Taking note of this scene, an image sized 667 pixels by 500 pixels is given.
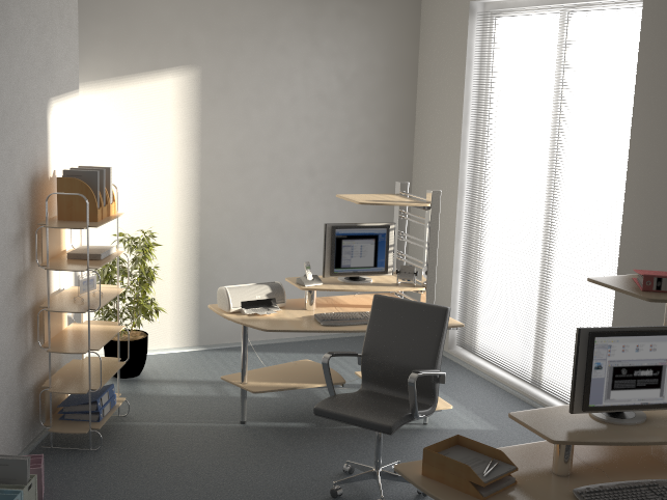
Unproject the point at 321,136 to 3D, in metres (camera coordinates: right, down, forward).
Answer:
(-0.10, -0.97, 7.84)

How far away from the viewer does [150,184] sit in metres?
7.35

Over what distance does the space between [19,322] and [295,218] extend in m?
2.98

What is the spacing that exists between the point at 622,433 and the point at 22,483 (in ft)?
9.81

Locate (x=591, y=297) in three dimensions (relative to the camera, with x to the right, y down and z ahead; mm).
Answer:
(1744, 319, 6152)

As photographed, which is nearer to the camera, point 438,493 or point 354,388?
point 438,493

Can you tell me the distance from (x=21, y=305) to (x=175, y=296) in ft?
7.35

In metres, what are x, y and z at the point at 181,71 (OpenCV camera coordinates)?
(-1.20, -1.41, 7.28)

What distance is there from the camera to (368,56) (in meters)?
7.88

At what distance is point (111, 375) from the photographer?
19.2 feet

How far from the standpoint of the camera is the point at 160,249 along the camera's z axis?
24.5 ft

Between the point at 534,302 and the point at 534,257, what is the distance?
12.9 inches

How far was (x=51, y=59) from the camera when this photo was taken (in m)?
5.71

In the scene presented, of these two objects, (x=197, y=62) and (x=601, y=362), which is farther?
(x=197, y=62)

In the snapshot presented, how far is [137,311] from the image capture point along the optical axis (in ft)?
22.6

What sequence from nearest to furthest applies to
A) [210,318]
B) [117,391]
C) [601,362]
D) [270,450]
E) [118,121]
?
[601,362]
[270,450]
[117,391]
[118,121]
[210,318]

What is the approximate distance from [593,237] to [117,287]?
3.22 metres

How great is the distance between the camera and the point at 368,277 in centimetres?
654

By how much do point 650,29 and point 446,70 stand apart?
7.92ft

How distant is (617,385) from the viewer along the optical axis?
3.87m

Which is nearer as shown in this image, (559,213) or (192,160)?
(559,213)

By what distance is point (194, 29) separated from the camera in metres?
7.26

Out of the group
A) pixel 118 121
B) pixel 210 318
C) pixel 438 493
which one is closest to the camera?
pixel 438 493
